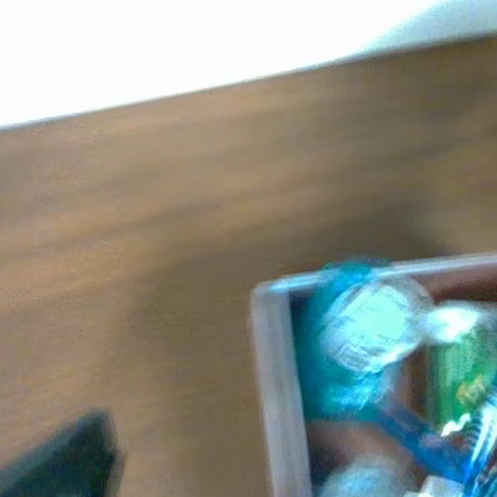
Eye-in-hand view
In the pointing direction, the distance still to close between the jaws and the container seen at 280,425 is 4.6 inches.
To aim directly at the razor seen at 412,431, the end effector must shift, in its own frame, down.
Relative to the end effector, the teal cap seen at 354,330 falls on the right.
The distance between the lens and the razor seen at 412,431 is 13.4 inches.
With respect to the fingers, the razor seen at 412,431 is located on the right.
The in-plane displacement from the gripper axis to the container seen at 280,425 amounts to 0.7 inches left and 4.5 inches down.
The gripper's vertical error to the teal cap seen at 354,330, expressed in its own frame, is 1.0 inches down.
